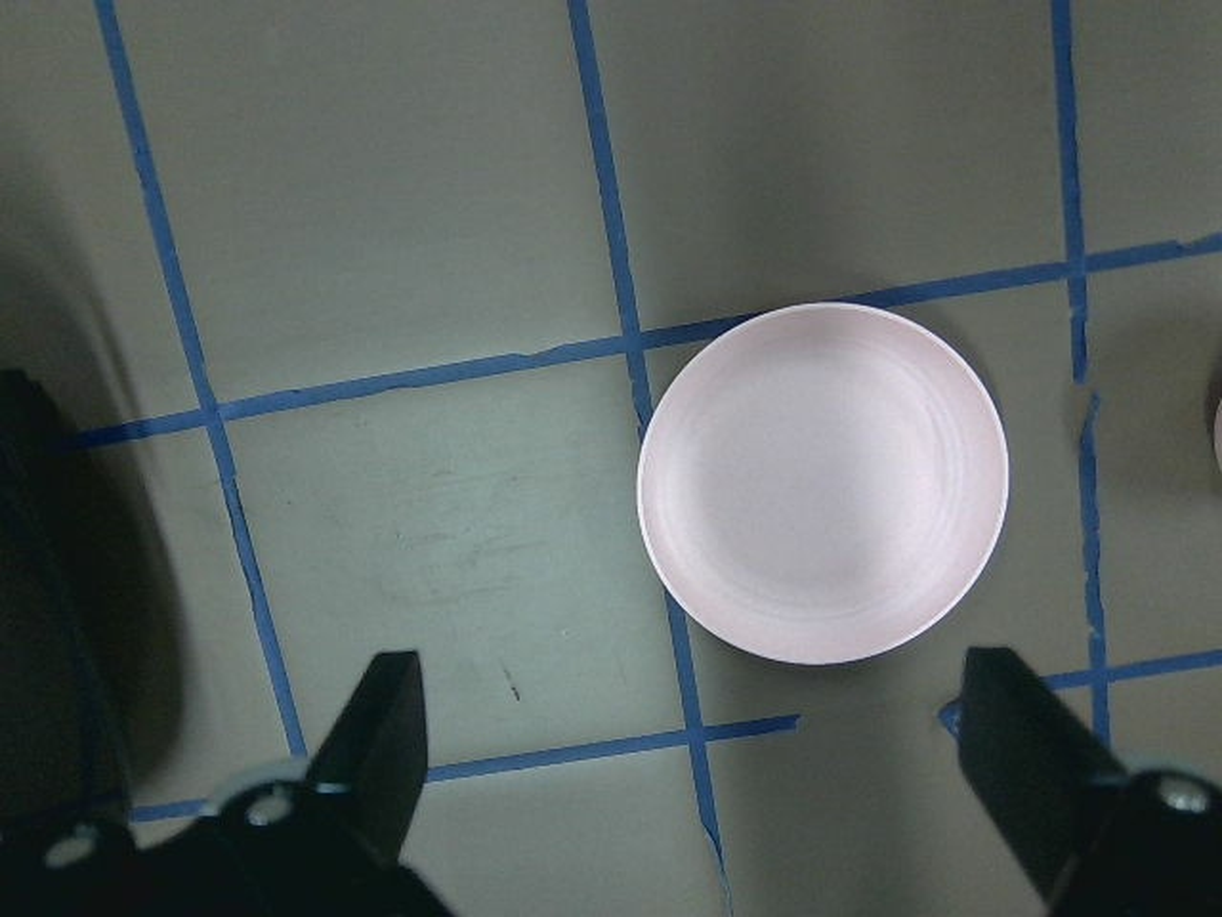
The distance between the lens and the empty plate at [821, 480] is 49.8 centimetres.
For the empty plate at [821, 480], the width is 19.8 centimetres.
